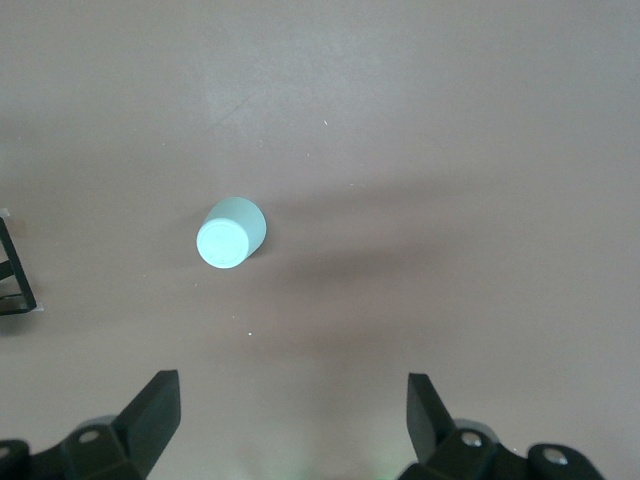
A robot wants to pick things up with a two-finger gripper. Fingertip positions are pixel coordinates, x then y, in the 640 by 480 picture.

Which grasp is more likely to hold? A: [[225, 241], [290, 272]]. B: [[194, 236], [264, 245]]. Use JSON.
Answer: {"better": "B", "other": "finger_hits_object"}

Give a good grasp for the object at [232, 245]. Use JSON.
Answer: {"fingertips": [[204, 209], [259, 255]]}

